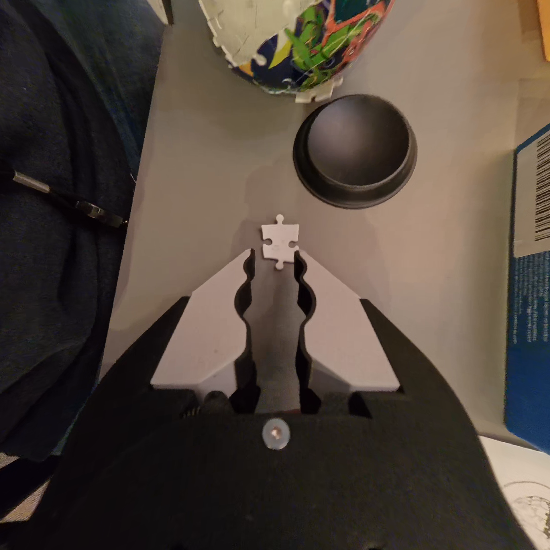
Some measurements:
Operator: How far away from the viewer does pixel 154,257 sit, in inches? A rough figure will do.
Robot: Approximately 7 in.
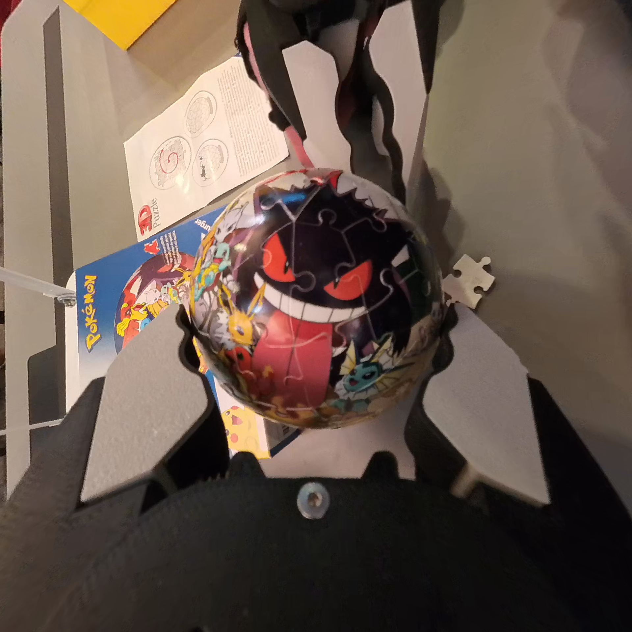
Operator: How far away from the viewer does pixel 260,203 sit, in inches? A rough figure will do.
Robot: Approximately 4 in.
